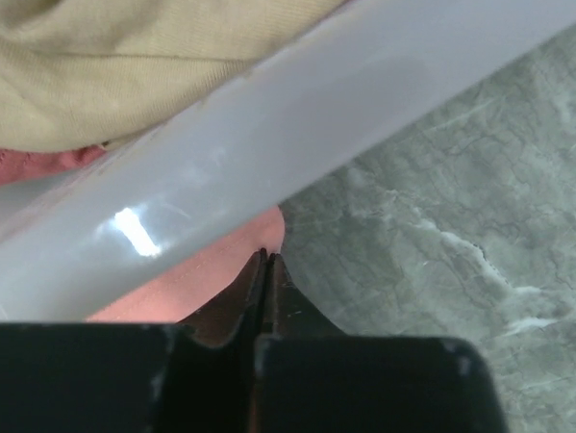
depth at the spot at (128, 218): 0.144 metres
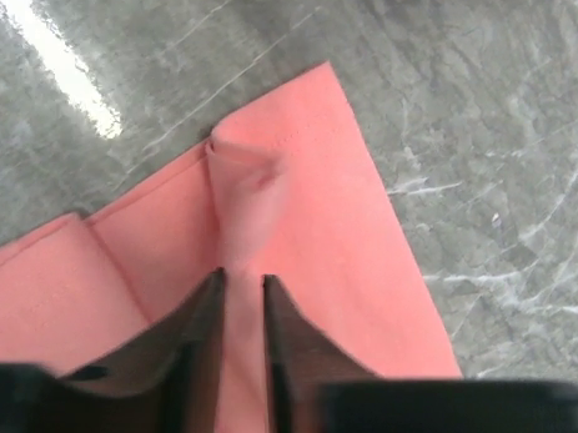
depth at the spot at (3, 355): 0.160 metres
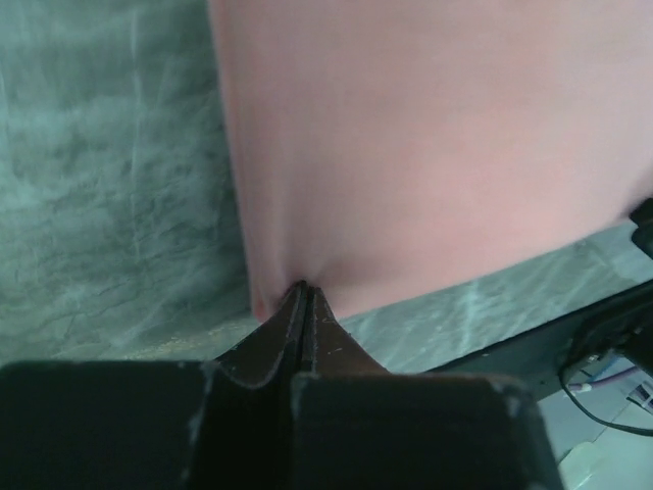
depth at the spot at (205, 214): 0.120 metres
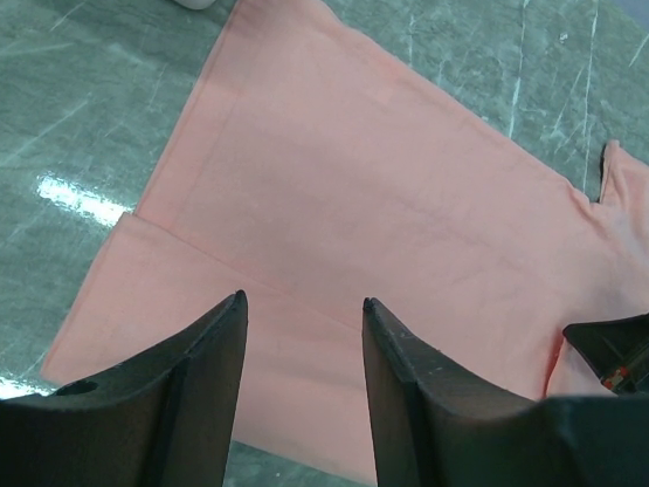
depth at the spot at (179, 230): 0.322 metres
